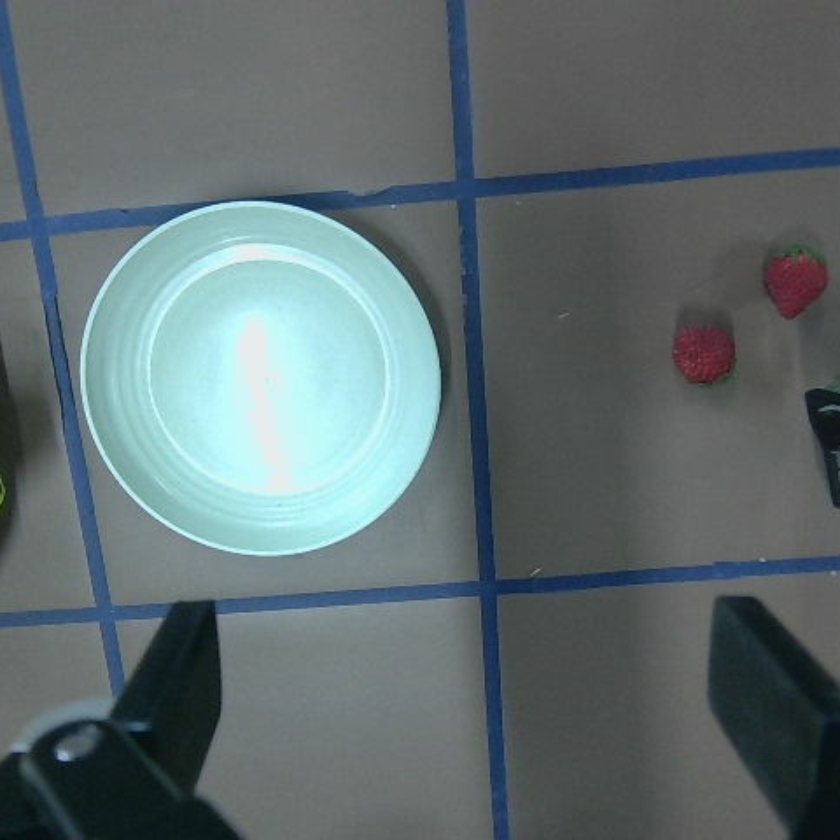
So how far away from us is the plate at (259, 368) in this picture? Answer: 46.2 cm.
How far across, left or right, is the strawberry at (797, 279) from the jaws? Answer: Right: 18.7 cm.
Would the hand remain short of the strawberry at (797, 279) following a 70 cm forward move along its axis? Write 1 for yes and 0 for no. Answer: 0
Compared with the jaws, is the plate at (259, 368) on the left or the right? Answer: Left.
In the gripper frame, how far must I translate up or down so I'm aligned with the strawberry at (797, 279)? Answer: Up: 5.4 cm.
